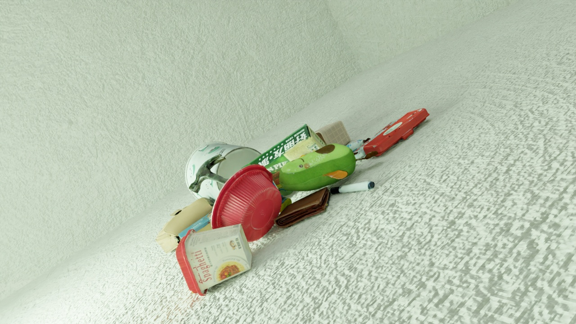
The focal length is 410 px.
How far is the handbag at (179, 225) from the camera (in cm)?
128.7
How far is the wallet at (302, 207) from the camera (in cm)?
93.0
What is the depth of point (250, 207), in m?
0.89
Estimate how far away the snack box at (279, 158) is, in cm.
114.7
